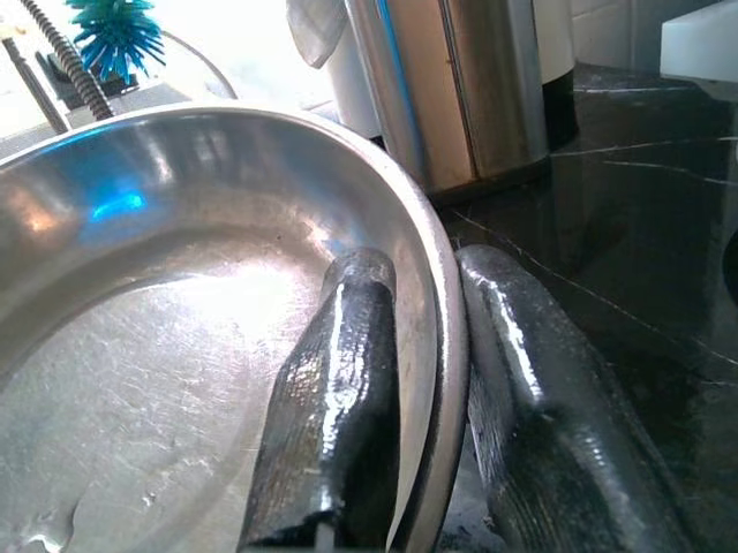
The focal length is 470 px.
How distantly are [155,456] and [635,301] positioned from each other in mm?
176

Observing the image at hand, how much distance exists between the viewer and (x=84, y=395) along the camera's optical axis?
0.140 metres

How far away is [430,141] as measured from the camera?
0.894 ft

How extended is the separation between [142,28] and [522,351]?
1.089 ft

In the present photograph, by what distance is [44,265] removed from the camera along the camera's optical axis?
16.5 cm

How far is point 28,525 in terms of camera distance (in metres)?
0.117

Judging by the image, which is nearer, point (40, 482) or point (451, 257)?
point (451, 257)

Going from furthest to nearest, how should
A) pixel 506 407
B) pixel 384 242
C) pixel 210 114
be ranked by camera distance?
pixel 210 114, pixel 384 242, pixel 506 407

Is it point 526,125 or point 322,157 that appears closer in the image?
point 322,157

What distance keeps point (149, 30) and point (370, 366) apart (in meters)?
0.322

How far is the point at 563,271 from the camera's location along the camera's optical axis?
0.206 metres

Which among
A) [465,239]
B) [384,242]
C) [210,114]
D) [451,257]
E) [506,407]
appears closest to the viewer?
[506,407]

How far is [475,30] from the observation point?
0.242 meters

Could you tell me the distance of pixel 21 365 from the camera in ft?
0.496

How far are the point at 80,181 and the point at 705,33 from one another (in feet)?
1.516

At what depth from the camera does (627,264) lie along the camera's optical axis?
196 mm

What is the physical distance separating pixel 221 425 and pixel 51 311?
8.5cm

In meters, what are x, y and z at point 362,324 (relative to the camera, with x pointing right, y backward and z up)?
(0.000, -0.068, -0.008)

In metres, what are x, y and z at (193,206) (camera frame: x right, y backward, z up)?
(-0.062, -0.167, 0.022)

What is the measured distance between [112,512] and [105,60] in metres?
0.291

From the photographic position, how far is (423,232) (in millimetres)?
94

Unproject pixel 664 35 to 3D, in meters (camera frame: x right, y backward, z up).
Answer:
(0.273, -0.412, 0.212)

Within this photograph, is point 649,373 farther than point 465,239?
No
